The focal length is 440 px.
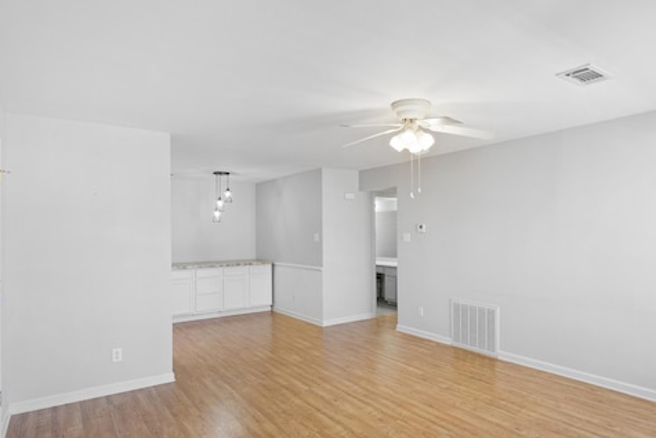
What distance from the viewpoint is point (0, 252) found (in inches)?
138

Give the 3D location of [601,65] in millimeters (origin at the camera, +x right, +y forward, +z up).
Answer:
(1662, 2550, 930)

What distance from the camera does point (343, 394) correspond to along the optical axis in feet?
12.6

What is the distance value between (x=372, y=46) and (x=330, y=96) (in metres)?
0.86

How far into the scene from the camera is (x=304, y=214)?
7.21 meters

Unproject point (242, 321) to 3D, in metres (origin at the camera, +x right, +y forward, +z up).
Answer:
(-1.38, 7.22, -1.68)

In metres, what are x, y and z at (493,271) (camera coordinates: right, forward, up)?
(1.89, 4.79, -0.60)

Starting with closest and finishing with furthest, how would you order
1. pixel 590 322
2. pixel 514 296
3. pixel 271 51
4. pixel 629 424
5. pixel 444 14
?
pixel 444 14, pixel 271 51, pixel 629 424, pixel 590 322, pixel 514 296

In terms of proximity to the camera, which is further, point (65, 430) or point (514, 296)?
point (514, 296)

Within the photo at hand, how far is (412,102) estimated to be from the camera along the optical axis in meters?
3.20

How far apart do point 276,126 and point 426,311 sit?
3.16m

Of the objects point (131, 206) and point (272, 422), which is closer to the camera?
point (272, 422)

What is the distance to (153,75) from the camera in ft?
9.49

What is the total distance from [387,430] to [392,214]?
653cm

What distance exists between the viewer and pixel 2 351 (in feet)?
11.8

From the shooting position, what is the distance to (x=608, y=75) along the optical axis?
106 inches

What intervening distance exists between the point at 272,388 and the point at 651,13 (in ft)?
12.7

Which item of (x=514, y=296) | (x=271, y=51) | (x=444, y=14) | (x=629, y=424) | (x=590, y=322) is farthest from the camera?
(x=514, y=296)

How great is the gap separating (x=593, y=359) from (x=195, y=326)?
17.9 ft

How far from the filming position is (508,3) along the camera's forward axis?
6.23 feet

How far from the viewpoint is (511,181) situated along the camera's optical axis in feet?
15.2

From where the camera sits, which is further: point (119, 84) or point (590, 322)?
point (590, 322)

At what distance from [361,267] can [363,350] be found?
196 cm
